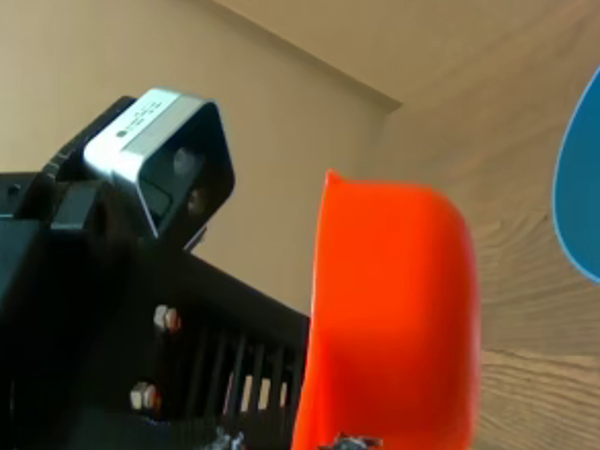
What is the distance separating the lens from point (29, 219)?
14.5 cm

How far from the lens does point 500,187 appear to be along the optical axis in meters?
0.633

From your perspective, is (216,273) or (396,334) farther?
(216,273)

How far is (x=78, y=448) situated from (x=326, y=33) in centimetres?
83.7

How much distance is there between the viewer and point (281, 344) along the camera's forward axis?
16.7cm

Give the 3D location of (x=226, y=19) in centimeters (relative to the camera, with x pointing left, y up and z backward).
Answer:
(11.1, 31.1, -100.8)

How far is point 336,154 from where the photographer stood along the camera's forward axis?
3.482ft

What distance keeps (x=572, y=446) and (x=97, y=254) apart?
0.362 metres

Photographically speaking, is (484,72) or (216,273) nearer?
(216,273)

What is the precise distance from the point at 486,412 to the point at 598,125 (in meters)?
0.245

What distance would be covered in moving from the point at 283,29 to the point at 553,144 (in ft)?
1.597

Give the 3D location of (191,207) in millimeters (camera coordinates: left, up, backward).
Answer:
(34, 5, -207)

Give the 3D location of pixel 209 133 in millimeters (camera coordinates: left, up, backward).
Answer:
(28, 28, -206)

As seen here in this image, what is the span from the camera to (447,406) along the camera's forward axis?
0.115 metres

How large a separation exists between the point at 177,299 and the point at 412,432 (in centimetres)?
7.2

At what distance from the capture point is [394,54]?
2.936ft

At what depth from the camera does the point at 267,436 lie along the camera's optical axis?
0.475 feet

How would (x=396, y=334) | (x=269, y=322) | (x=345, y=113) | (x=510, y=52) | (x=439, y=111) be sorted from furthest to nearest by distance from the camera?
(x=345, y=113) → (x=439, y=111) → (x=510, y=52) → (x=269, y=322) → (x=396, y=334)

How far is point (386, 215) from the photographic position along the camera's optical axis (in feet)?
0.411

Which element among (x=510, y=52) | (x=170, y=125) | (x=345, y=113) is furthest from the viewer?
(x=345, y=113)

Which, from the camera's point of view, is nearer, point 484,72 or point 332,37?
point 484,72

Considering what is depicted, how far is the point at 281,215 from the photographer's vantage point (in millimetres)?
1027

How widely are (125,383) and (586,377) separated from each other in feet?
1.187
